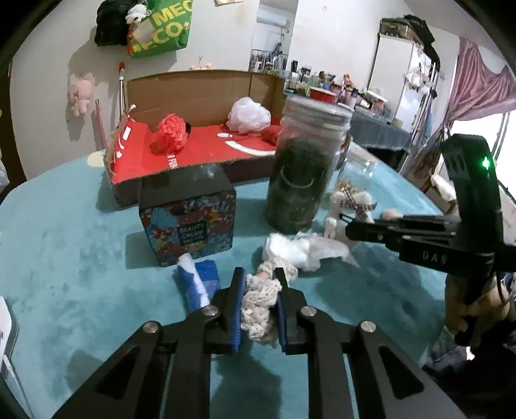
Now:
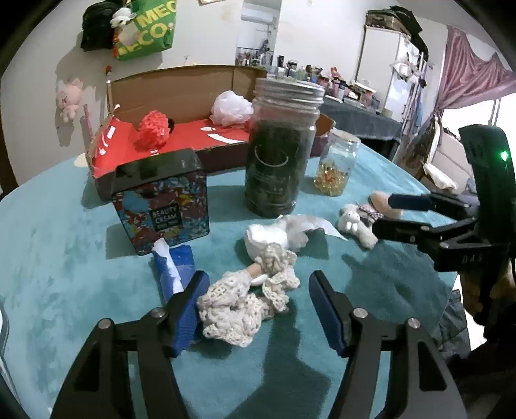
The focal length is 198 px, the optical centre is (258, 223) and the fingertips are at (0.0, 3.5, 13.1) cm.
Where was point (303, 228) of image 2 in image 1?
[325, 254]
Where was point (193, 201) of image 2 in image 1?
[221, 219]
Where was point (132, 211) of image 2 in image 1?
[159, 227]
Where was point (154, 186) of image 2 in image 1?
[185, 204]
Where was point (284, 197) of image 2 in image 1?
[305, 216]
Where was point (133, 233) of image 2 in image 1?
[158, 247]
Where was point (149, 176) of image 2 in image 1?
[177, 192]
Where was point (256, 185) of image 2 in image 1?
[280, 203]
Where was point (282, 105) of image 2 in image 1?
[310, 128]
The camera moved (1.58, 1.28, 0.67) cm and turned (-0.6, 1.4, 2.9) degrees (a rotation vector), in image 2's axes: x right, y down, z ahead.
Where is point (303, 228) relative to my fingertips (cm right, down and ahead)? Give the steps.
Match in image 1: (325, 254)
Lens distortion: too large to triangulate
Depth ≈ 15.3 cm
Right of the camera = (x - centre x) · depth / focal length = (303 - 258) · 15.3 / 198 = 3.5 cm
Down from the camera = (y - centre y) · depth / focal length = (228 - 223) · 15.3 / 198 = 0.4 cm
Offset = (right, down, depth) - fingertips = (3.5, 0.4, 15.3) - (0.0, 3.5, 13.1) = (3.5, -3.1, 2.2) cm
Is that point where the fingertips would close? no
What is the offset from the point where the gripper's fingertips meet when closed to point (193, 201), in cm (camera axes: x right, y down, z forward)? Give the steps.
Match in image 1: (221, 219)
Lens distortion: small
Without the rotation = (221, 219) rotated by (0.6, -1.4, -2.9) degrees = (216, 219)
Disparity in x = 216 - 193 = 23 px
Pixels from centre = 216 - 258 = -42 px
Depth = (focal length · move right - pixels from centre · move ahead) / disparity = (198 · 1.58 - (-42) · 0.67) / 23 = (312.84 - (-28.14)) / 23 = 340.98 / 23 = 14.8 cm
Right of the camera ≈ -5.0 cm
Down from the camera ≈ -1.7 cm
Offset = (right, down, depth) - fingertips = (-5.0, -1.7, 14.8) - (0.0, 3.5, 13.1) = (-5.0, -5.2, 1.7) cm
Is that point where the fingertips would close? no
